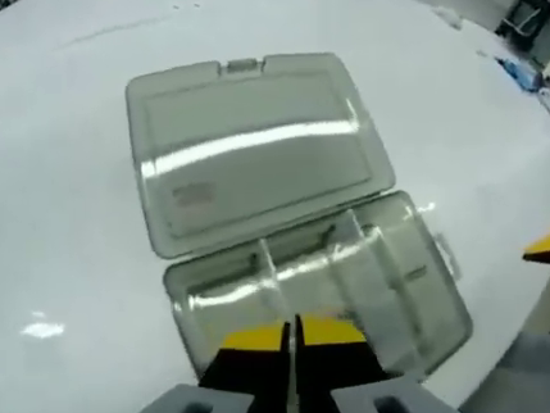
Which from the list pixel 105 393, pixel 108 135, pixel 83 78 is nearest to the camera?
pixel 105 393

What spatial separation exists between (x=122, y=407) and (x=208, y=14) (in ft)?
1.57

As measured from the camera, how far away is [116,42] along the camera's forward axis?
0.28m

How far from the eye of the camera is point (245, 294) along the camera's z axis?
173 millimetres

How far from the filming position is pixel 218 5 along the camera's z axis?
35.6 cm

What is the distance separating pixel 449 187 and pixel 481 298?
124 mm

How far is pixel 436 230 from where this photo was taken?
0.734ft

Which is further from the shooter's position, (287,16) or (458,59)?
(458,59)

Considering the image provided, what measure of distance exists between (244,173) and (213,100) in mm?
55

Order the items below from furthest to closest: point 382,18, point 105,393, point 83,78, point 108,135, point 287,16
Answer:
point 382,18 → point 287,16 → point 83,78 → point 108,135 → point 105,393

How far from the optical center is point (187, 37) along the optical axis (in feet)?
0.97

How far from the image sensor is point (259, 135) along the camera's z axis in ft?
0.57

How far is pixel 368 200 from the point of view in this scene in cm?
16.9

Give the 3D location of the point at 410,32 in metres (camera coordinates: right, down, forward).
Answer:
(0.295, -0.381, 0.454)

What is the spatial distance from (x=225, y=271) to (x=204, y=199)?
4.7cm

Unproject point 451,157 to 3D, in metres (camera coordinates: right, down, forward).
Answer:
(0.214, -0.059, 0.276)

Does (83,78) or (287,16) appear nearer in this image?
(83,78)

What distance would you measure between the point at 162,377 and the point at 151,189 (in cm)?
12.0

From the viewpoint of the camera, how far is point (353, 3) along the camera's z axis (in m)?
0.47

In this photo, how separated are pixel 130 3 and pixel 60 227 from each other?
43.5cm

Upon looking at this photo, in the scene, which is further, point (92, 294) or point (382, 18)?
point (382, 18)

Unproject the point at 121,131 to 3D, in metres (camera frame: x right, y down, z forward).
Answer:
(-0.142, -0.068, 0.215)

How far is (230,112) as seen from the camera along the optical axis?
17.2 cm
